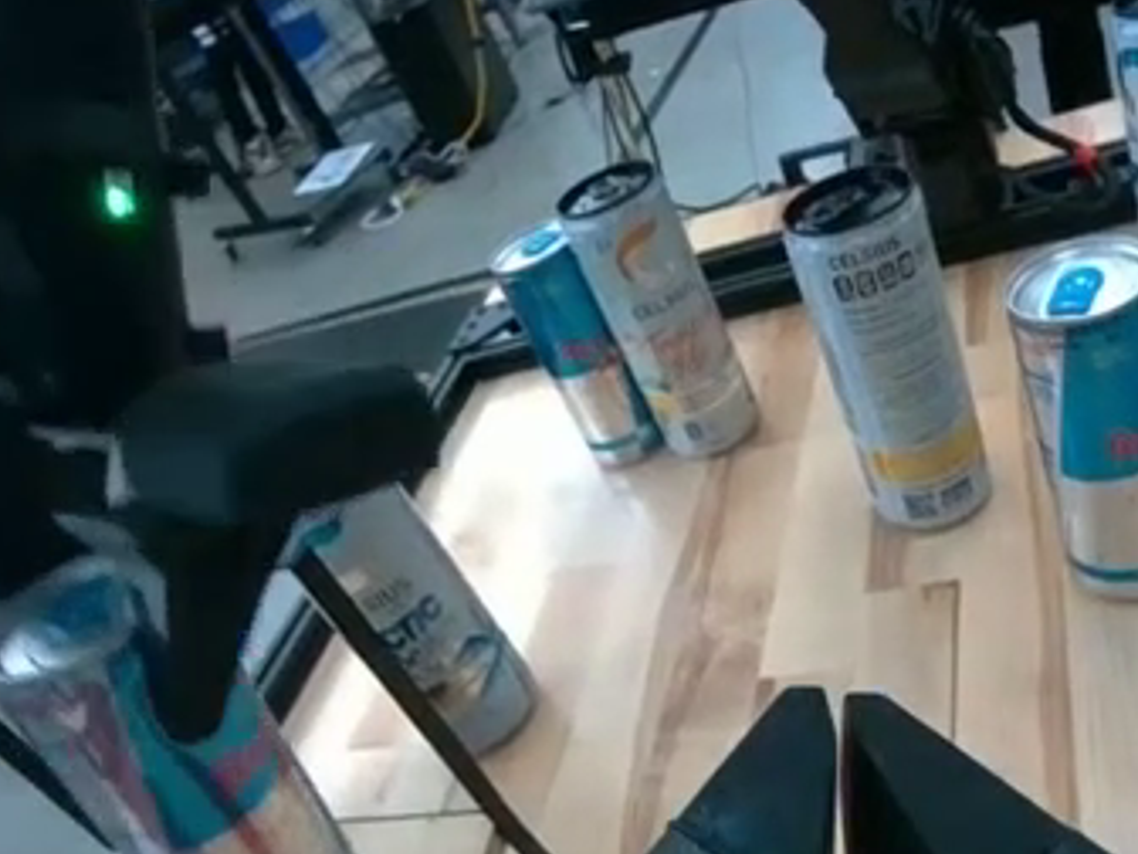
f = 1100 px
[request] i wonder if the pale can at 855,218 is wider than 100 mm
(Y/N)
[reply] N
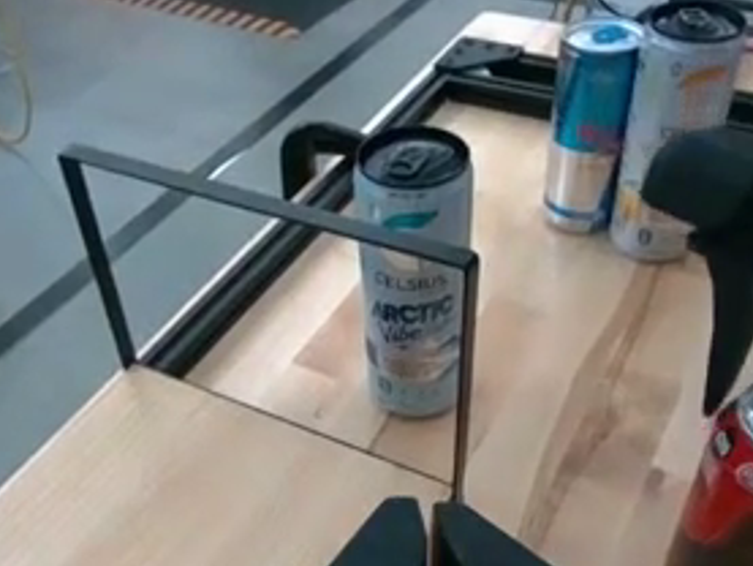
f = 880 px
[request] i wonder if the blue-topped can at 599,44 is wider than 110 mm
(Y/N)
[reply] N
